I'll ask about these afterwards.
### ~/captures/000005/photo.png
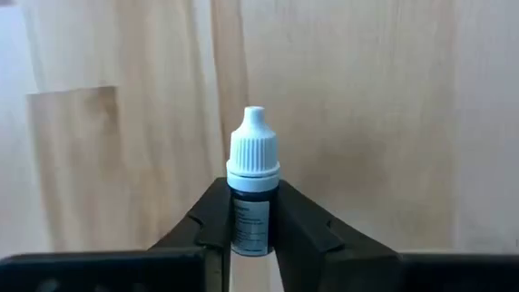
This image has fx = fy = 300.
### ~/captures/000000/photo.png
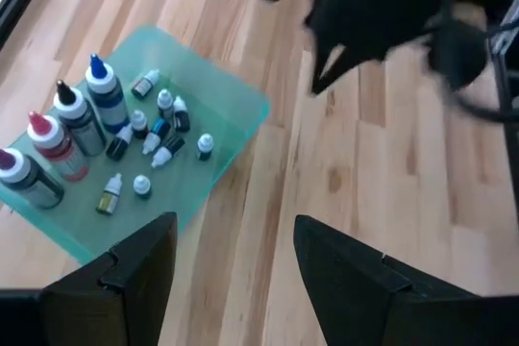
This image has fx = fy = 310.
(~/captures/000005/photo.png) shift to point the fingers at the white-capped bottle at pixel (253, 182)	0.3 cm to the left / 1.4 cm up
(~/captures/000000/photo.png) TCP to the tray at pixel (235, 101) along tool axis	30.8 cm
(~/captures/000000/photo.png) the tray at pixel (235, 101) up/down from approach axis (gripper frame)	1.0 cm up
